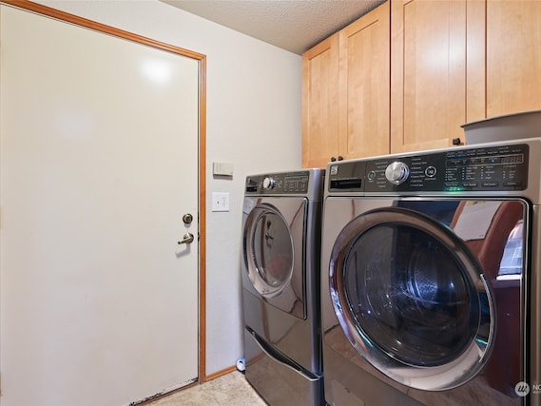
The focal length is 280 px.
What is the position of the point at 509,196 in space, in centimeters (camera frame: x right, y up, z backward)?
(58, 2, -66)

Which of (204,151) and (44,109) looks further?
(204,151)

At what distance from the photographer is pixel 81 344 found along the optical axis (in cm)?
146

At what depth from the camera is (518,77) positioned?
101cm

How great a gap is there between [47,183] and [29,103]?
369mm

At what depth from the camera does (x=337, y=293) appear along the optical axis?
1102mm

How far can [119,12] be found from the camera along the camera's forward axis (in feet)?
5.05

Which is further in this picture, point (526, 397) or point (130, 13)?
point (130, 13)

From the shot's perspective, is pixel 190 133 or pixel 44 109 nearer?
pixel 44 109

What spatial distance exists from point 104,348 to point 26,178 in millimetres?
934

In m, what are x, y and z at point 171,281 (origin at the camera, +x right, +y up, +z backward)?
(-0.59, -0.47, -1.71)

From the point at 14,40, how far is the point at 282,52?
1558 millimetres

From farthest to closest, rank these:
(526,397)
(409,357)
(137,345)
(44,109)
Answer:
1. (137,345)
2. (44,109)
3. (409,357)
4. (526,397)

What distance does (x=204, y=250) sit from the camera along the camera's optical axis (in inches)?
71.3

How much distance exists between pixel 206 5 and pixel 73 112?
962 mm

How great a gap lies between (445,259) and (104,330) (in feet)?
5.40

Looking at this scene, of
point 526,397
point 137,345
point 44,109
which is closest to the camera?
point 526,397

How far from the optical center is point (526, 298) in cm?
62

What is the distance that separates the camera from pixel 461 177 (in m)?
0.75

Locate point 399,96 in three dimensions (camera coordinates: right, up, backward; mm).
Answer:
(673, 553, -1430)

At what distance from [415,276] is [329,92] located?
1.38m

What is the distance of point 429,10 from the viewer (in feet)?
4.26

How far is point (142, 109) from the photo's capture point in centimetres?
160
